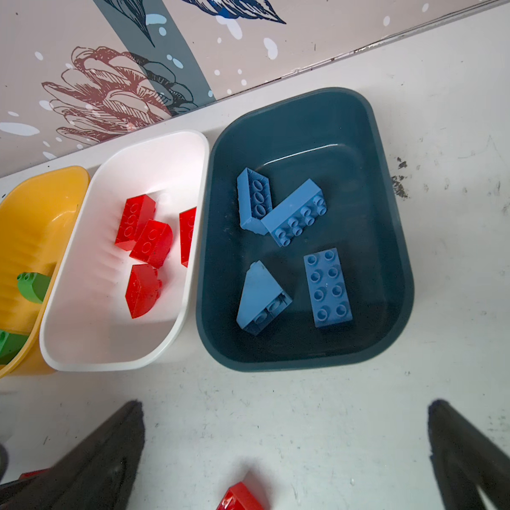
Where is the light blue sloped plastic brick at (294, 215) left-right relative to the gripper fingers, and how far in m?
0.011m right
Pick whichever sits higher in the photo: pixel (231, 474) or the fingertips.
the fingertips
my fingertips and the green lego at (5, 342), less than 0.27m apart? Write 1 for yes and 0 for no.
0
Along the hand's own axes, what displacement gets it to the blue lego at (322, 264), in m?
0.036m right; 0.040m down; 0.164m forward
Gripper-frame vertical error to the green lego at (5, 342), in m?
0.141m down
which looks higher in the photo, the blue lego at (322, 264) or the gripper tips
the blue lego at (322, 264)
